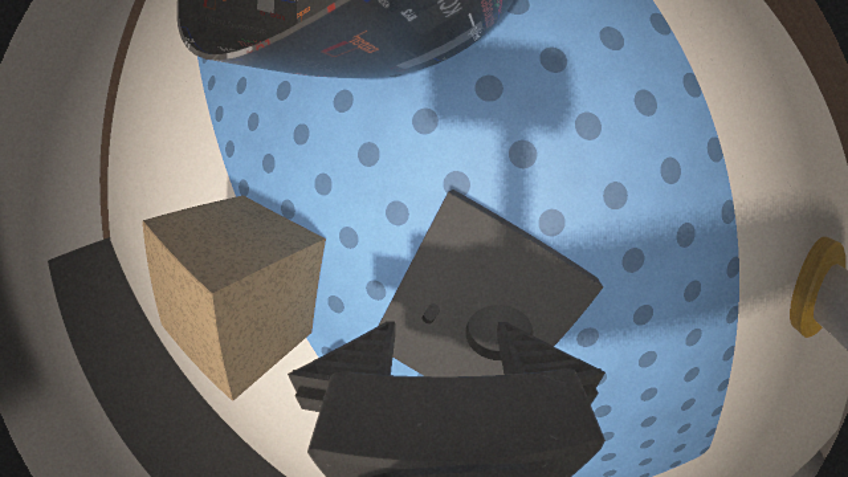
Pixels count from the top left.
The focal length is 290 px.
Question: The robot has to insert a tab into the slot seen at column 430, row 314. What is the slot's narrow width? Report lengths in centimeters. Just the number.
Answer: 0.7

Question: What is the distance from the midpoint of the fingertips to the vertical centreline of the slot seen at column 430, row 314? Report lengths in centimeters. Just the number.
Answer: 1.9

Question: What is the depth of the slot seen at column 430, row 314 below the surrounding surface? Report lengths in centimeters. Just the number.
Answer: 0.4

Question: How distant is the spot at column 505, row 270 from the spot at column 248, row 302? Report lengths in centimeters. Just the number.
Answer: 14.0

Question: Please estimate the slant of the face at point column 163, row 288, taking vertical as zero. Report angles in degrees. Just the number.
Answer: 90

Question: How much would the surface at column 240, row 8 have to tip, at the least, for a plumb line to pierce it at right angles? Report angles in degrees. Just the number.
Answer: 84

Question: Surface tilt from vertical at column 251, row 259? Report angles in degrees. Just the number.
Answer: 0

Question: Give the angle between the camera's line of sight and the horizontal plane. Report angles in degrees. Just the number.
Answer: 67

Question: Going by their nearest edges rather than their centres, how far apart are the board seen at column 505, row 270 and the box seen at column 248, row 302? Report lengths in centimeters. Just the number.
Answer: 5.6

